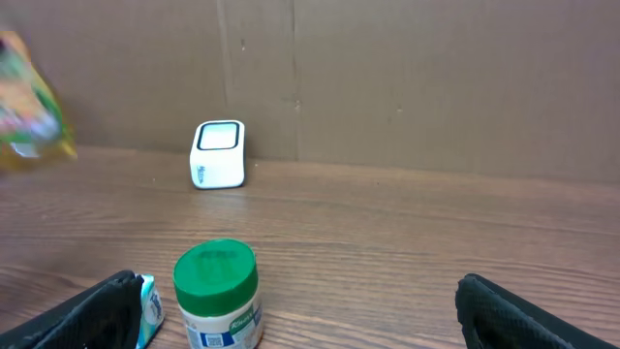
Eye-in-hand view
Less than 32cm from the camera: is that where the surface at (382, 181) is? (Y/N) N
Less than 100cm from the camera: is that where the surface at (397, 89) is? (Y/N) Y
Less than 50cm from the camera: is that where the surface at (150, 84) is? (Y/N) N
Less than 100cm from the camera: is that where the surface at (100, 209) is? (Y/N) Y
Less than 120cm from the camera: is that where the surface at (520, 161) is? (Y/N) Y
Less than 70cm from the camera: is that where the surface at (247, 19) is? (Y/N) Y
